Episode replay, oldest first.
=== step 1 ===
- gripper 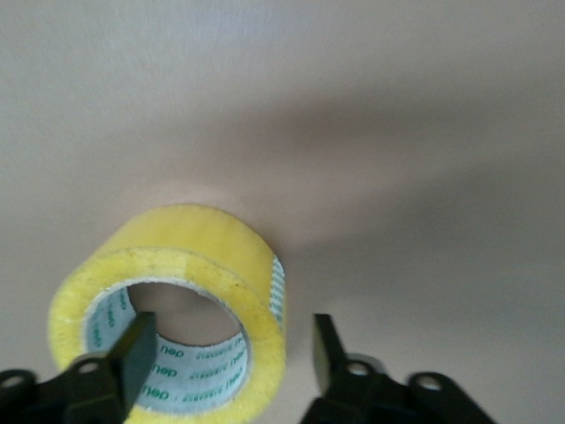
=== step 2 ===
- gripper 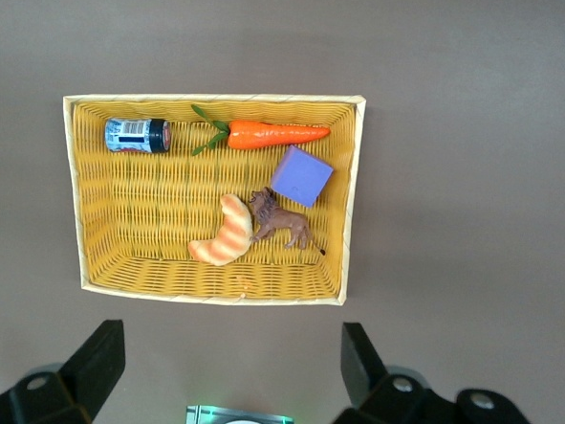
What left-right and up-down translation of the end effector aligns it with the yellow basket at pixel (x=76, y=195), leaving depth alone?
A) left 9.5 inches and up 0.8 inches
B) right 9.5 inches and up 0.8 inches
A) left 9.5 inches and up 0.8 inches
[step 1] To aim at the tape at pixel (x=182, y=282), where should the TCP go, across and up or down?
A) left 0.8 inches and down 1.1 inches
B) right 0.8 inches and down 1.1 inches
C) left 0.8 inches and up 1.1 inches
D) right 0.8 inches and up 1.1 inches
C) left 0.8 inches and up 1.1 inches
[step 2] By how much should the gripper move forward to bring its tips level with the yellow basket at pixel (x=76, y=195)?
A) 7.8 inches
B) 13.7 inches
B) 13.7 inches
